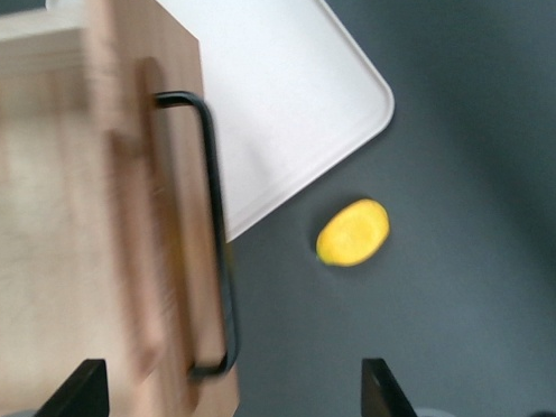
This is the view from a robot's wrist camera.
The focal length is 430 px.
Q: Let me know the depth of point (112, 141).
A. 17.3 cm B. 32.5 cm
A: A
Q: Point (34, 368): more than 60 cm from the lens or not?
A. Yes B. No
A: B
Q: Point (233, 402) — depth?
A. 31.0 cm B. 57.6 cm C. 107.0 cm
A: A
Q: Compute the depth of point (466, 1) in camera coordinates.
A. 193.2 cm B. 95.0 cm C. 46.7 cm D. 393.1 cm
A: C
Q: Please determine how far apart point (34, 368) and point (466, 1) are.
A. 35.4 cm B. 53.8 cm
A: B
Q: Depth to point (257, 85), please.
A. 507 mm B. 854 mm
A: A
